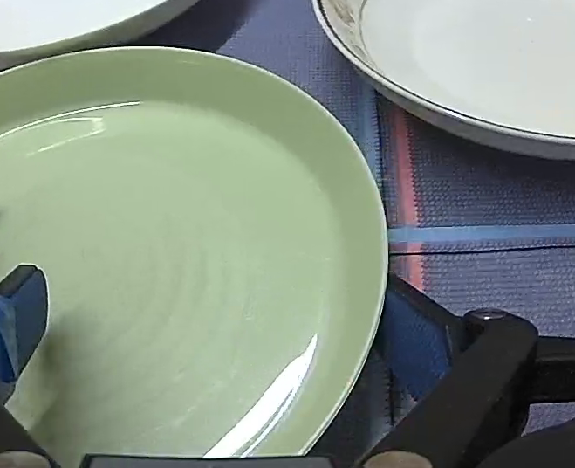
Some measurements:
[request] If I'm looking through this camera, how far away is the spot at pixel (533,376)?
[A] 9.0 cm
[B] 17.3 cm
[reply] [A] 9.0 cm
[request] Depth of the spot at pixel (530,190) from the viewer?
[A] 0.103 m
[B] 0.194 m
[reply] [B] 0.194 m
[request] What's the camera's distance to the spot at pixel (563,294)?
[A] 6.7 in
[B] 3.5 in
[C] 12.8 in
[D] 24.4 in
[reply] [A] 6.7 in
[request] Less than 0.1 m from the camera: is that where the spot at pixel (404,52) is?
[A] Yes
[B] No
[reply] [B] No
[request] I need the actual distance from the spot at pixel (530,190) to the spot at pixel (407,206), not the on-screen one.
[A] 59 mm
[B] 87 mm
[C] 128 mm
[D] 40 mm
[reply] [D] 40 mm
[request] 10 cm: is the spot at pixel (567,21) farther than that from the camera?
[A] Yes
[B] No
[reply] [A] Yes
